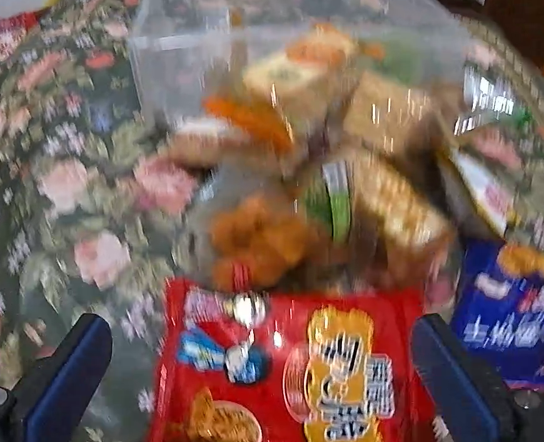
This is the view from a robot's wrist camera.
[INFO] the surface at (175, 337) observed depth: 5.8 in
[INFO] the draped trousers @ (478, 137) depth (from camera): Draped trousers not found
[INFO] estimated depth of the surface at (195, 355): 5.6 in
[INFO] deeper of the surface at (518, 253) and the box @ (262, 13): The box @ (262, 13)
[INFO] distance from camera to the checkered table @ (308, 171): Not in this picture
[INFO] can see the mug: NO
